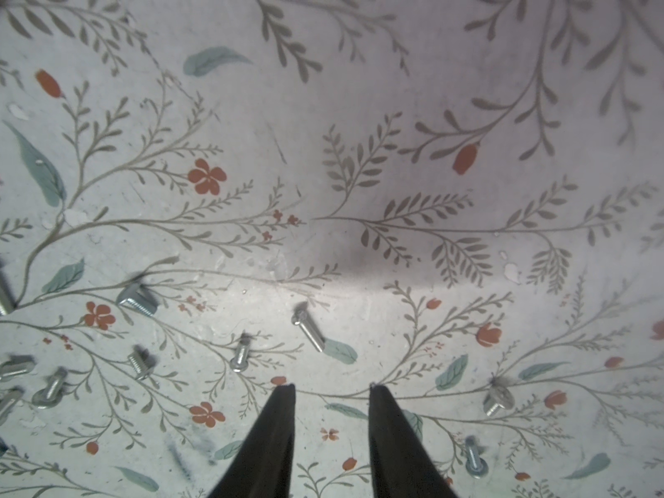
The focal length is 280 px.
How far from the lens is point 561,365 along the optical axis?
0.463ft

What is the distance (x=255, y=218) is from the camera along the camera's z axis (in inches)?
4.63

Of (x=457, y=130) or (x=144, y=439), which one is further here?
(x=144, y=439)

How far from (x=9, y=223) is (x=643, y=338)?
29.5 cm

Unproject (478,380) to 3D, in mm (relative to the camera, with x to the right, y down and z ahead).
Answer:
(76, 63, 145)

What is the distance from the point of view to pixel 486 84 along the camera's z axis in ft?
0.325

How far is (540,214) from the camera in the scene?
11.5 cm

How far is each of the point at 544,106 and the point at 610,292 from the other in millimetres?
86

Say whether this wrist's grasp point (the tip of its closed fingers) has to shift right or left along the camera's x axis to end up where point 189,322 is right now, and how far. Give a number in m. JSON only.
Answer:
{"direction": "left", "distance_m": 0.070}

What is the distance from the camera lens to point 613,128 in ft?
0.340

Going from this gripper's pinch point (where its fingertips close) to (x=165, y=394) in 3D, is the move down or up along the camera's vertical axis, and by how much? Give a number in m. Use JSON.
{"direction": "down", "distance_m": 0.025}

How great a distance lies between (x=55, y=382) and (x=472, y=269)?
214 mm

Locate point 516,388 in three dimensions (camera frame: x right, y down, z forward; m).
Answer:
(0.096, 0.067, 0.147)

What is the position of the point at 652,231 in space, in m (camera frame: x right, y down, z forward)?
(0.134, -0.007, 0.117)

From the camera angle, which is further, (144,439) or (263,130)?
(144,439)

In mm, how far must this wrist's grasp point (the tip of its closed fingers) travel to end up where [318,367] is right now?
49

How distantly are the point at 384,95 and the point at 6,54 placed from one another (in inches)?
5.39

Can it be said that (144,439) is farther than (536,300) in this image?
Yes

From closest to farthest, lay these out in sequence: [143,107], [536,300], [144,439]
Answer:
[143,107] < [536,300] < [144,439]

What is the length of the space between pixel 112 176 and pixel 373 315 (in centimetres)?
12.5

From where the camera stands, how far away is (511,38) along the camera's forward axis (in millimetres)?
94

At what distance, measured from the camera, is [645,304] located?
129 mm

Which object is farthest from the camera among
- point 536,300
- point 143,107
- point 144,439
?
point 144,439

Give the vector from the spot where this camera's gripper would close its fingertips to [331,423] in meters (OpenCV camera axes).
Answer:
(0.000, 0.042, 0.061)

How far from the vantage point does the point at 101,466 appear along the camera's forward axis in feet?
0.570

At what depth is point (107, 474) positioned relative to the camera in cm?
17.6

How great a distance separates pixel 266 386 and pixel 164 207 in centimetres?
9.7
